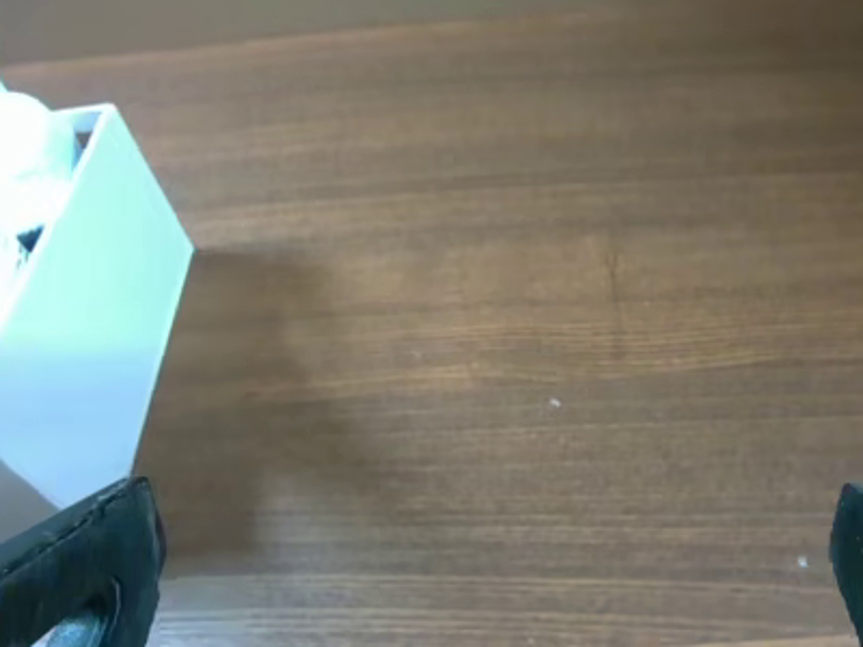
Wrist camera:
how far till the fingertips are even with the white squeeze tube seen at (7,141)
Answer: 213 mm.
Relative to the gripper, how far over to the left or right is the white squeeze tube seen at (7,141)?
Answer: 215 mm left.
